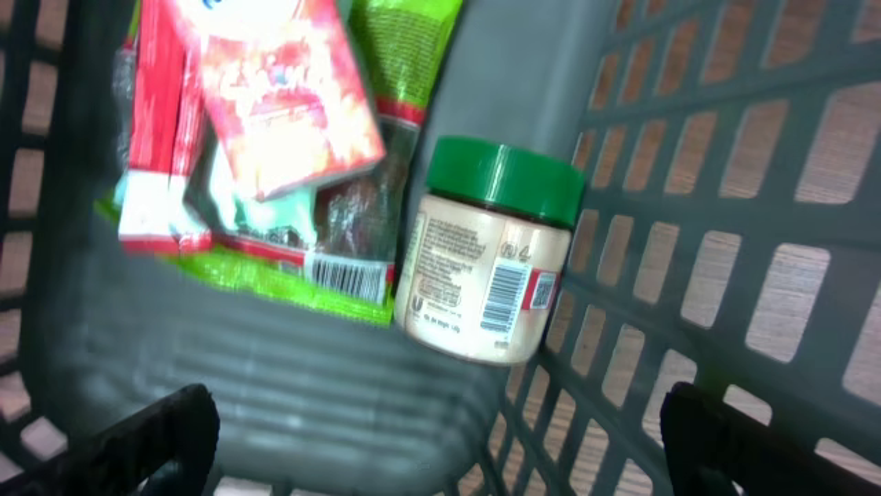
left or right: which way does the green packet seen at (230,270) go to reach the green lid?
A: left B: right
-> B
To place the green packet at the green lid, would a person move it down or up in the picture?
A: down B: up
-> B
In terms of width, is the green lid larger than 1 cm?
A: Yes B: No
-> A
